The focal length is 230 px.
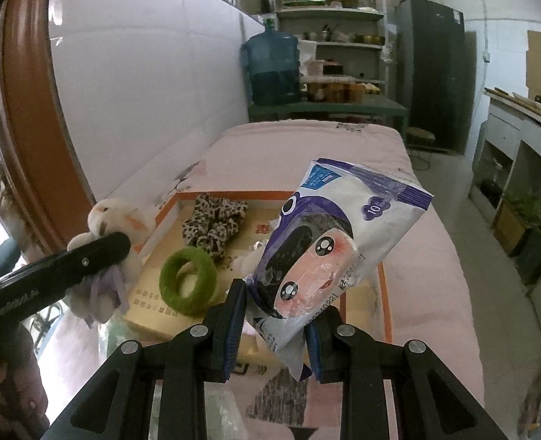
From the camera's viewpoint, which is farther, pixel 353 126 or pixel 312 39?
pixel 312 39

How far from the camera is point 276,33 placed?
2.847 ft

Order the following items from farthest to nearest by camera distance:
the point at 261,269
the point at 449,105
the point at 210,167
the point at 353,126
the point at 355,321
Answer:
the point at 449,105, the point at 353,126, the point at 210,167, the point at 355,321, the point at 261,269

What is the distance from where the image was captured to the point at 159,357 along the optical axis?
66 millimetres

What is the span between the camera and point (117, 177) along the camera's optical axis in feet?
1.157

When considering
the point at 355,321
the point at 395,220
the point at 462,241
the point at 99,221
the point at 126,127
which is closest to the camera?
the point at 395,220

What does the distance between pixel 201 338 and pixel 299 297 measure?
4.1 centimetres

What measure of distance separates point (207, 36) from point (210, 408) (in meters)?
0.914

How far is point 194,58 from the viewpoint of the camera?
0.554 m

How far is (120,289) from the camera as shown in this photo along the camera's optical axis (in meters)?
0.127

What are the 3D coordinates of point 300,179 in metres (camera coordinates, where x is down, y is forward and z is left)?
(-0.074, 0.421, -0.055)

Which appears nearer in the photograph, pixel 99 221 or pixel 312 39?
pixel 99 221

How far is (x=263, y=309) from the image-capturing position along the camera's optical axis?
10.1cm

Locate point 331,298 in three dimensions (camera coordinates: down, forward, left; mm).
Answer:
(30, 84, -23)

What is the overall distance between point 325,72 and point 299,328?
2143 mm

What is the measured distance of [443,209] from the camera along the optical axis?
1.137 m

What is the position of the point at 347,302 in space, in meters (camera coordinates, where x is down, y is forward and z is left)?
(0.081, 0.212, -0.075)

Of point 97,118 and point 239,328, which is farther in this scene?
point 97,118

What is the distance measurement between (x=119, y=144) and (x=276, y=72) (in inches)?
36.83

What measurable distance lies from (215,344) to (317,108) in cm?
113.7

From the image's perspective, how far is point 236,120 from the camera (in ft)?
3.078

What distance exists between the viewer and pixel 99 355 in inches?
6.90

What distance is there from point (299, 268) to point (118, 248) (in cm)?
12.0
